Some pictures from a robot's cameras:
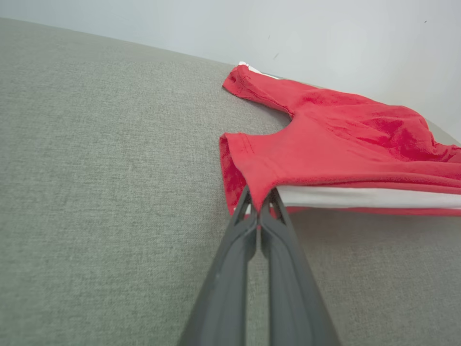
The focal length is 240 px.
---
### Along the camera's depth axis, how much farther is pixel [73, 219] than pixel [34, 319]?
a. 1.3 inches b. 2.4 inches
a

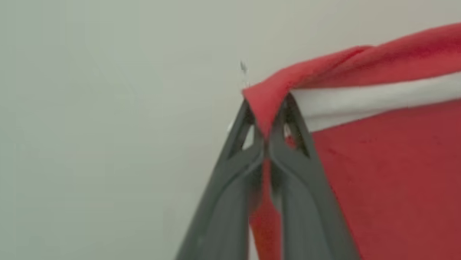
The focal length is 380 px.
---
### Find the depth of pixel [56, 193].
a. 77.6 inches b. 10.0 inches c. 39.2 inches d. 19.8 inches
b

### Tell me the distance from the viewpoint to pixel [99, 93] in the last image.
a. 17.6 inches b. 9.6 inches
b

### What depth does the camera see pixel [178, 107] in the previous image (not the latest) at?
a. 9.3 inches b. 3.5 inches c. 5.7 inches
a

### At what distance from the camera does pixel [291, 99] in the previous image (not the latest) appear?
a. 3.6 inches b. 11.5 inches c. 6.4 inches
b

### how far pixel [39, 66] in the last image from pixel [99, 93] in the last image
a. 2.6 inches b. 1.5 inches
b

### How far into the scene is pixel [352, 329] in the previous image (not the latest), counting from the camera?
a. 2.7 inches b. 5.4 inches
b

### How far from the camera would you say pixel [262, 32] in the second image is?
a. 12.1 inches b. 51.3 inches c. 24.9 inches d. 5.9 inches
a

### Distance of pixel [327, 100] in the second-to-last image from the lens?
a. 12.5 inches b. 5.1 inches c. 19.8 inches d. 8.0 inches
a

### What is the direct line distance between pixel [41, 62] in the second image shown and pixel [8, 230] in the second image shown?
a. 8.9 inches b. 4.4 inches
b

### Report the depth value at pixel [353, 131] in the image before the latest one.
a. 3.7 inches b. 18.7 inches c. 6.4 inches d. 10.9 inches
d

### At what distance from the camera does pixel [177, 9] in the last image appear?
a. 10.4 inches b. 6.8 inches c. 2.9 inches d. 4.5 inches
a

